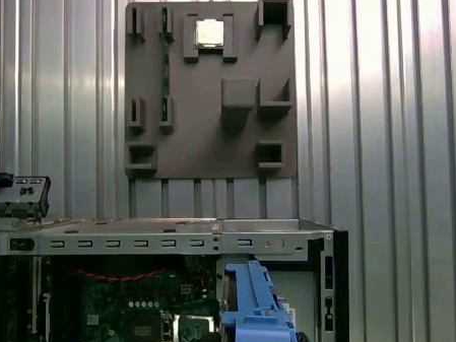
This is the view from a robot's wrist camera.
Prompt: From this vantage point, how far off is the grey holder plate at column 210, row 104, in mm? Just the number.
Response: 486

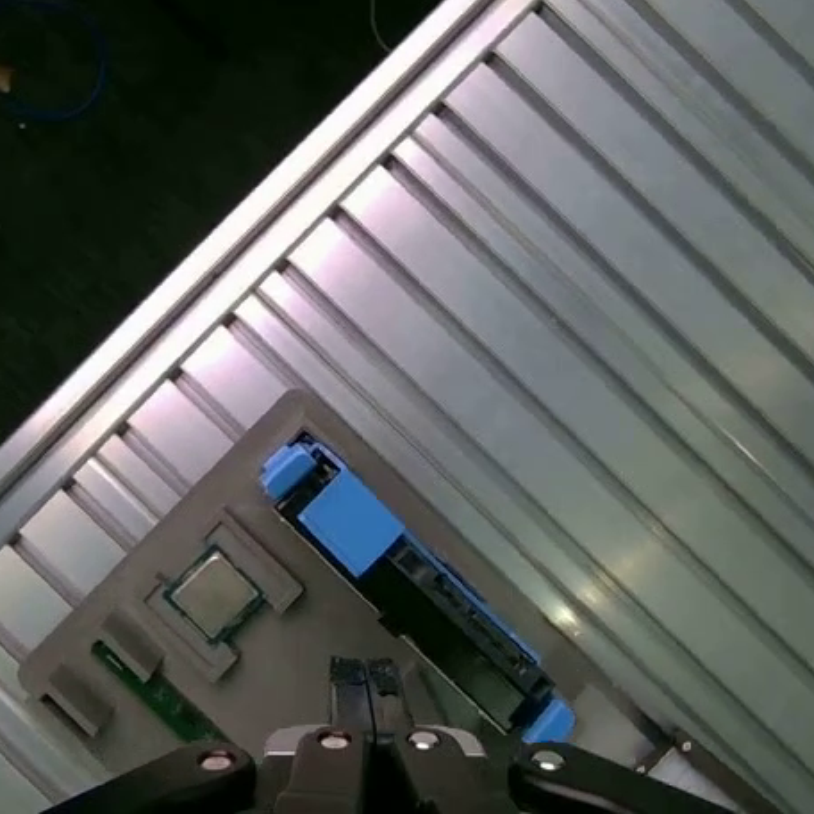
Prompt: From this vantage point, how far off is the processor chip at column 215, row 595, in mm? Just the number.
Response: 345

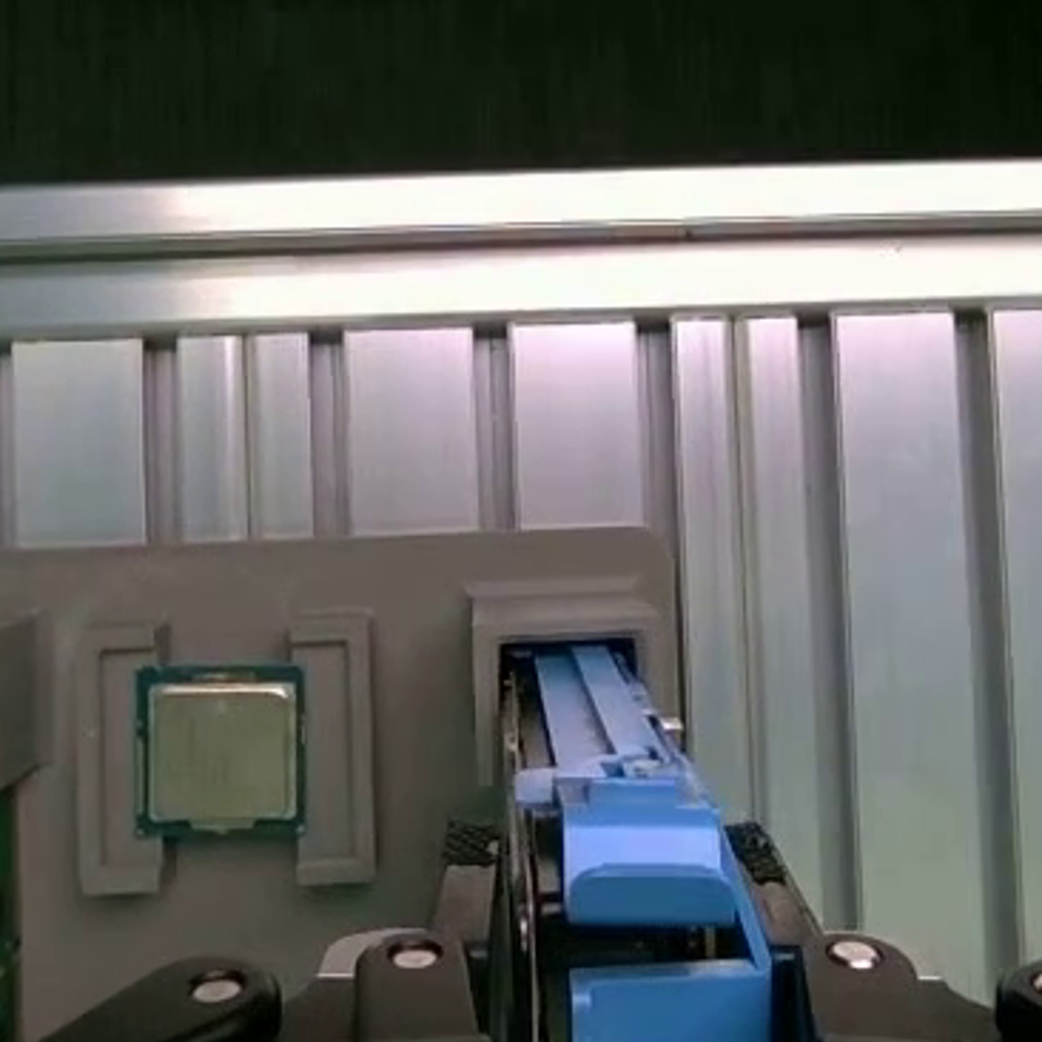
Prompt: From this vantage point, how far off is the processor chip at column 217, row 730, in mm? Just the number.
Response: 245

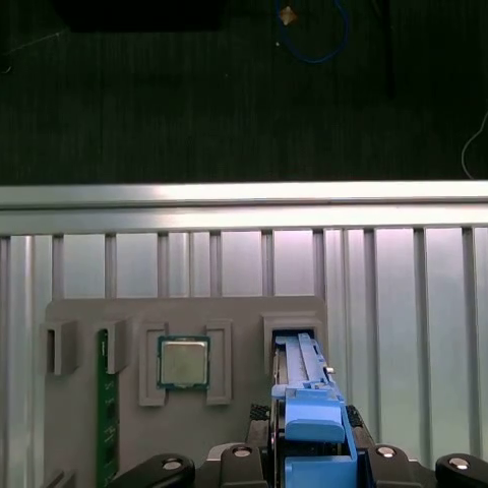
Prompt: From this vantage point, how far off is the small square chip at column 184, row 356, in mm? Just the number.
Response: 283

